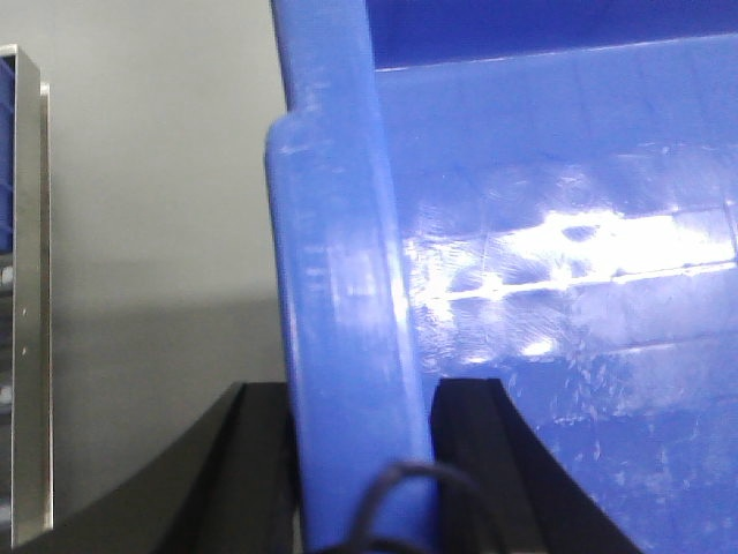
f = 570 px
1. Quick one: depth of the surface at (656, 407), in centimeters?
26.0 centimeters
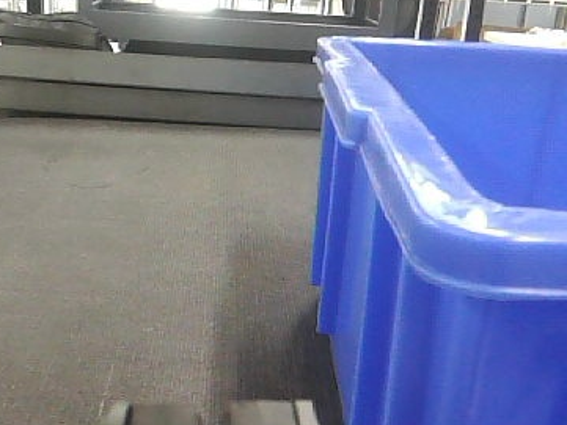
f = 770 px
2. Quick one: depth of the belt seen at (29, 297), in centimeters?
49.8 centimeters
